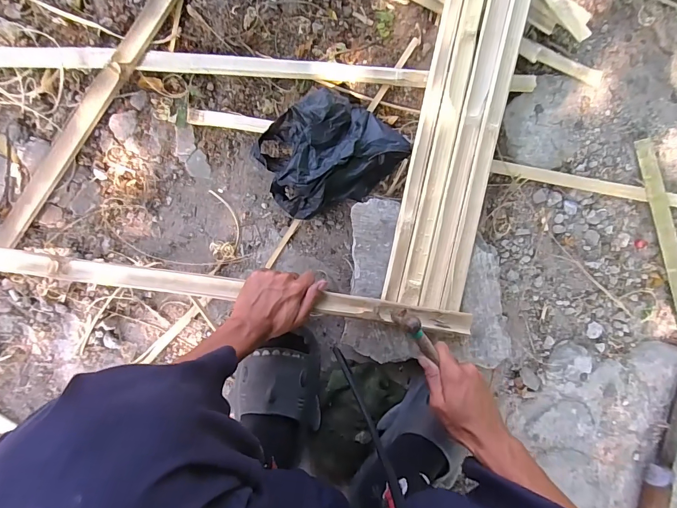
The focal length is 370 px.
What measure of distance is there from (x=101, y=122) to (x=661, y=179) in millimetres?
927

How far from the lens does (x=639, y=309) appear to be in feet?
2.163

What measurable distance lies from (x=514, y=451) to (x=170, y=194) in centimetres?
61.8

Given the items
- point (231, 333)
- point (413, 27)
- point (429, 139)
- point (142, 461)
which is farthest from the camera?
point (413, 27)

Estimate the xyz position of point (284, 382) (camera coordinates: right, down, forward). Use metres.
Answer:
(-0.082, 0.195, 0.566)

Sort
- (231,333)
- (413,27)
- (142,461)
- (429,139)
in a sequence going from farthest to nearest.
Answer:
(413,27) → (429,139) → (231,333) → (142,461)

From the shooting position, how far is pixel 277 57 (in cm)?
61.6

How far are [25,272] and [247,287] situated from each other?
36.0cm

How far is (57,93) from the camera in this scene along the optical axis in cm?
58.1

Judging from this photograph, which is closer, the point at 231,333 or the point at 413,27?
the point at 231,333

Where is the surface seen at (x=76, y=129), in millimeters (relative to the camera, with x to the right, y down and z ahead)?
(-394, -187, 561)

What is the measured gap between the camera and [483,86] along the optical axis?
56.5 cm

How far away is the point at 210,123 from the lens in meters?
0.603

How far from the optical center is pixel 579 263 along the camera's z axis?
2.149ft

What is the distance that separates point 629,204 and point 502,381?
381 mm

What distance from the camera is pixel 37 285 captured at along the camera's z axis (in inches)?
23.79

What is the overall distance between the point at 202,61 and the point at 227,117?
8.7 cm

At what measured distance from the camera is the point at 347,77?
0.601m

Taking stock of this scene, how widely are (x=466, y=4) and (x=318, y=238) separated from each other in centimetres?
42.1

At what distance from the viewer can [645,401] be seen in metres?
0.644

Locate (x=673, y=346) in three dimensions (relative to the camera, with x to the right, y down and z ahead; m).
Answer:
(0.576, 0.159, 0.644)

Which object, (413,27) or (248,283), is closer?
(248,283)

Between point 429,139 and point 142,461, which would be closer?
point 142,461
